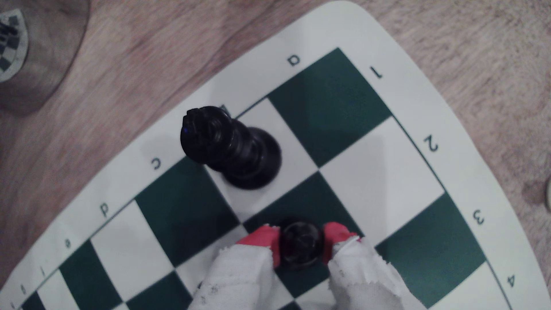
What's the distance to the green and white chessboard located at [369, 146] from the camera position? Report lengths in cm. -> 13.5
